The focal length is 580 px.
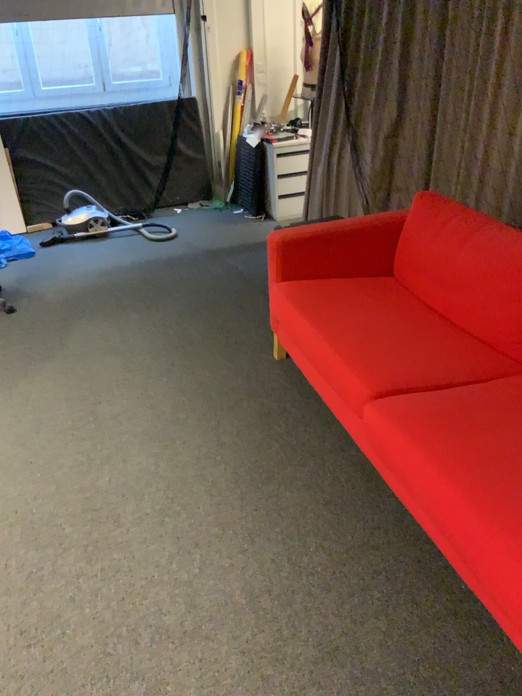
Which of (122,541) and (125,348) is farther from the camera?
(125,348)

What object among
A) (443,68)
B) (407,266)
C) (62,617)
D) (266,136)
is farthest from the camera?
(266,136)

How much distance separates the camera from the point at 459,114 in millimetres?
2773

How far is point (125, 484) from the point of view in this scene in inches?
82.8

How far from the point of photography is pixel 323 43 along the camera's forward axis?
3508 millimetres

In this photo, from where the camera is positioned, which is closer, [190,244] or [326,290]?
[326,290]

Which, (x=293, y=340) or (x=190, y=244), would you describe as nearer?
(x=293, y=340)

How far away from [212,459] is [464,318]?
3.60 ft

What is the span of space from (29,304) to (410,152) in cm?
240

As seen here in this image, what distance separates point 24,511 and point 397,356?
1.40 m

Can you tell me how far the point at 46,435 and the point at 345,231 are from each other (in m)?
1.54

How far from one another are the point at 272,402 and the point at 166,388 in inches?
19.7

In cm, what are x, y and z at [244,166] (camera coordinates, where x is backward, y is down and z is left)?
(-498, -150, 13)

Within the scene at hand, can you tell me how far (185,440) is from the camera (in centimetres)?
231

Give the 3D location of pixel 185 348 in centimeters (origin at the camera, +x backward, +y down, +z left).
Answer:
(-298, 4, 38)

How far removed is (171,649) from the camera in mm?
1534

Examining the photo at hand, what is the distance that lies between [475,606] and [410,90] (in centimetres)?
253

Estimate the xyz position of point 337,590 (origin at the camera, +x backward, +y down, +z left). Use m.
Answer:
(-1.67, 0.72, -0.22)

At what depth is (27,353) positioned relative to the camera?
300 centimetres

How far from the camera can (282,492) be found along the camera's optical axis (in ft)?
6.66

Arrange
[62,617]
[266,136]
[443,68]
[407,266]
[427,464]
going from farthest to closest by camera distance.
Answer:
1. [266,136]
2. [443,68]
3. [407,266]
4. [62,617]
5. [427,464]

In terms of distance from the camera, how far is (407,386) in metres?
1.88

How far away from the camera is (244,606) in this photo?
164 centimetres
